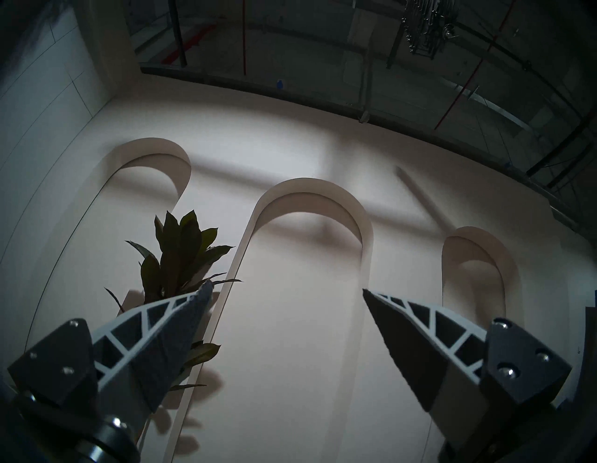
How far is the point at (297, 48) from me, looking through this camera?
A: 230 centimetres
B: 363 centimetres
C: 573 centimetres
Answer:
B
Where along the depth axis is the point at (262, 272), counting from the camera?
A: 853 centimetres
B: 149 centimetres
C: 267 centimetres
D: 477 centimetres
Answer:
B
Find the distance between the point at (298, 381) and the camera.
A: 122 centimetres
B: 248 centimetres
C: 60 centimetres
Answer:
A
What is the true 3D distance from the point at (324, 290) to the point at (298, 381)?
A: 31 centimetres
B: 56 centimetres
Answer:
B
